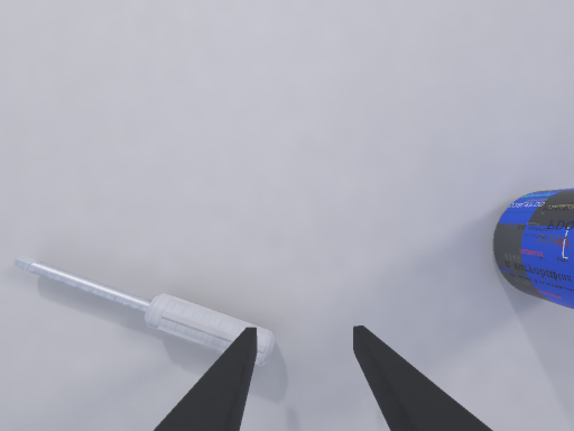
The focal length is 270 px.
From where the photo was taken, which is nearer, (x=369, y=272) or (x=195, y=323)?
(x=195, y=323)

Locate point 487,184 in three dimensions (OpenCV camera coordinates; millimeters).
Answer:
(127, -20, 170)

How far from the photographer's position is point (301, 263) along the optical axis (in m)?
0.168

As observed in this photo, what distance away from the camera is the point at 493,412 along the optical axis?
171mm

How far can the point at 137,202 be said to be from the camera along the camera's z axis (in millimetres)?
166

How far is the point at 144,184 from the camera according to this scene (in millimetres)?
166

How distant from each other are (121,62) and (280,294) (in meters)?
0.174

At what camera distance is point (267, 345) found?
0.493 feet

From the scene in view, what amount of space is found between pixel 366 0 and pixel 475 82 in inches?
3.39

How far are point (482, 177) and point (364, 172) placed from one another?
7.5 centimetres

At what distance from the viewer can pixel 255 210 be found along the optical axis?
16.7 centimetres

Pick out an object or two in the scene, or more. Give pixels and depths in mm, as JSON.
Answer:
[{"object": "screwdriver", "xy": [165, 312], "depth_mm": 147}]

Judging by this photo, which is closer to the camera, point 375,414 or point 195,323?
point 195,323

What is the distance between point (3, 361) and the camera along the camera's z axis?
0.543ft

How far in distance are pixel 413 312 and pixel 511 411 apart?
90 millimetres

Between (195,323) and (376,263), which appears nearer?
(195,323)

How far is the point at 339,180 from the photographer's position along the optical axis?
0.168 metres

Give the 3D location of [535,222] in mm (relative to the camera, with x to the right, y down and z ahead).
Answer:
(131, 4, 141)
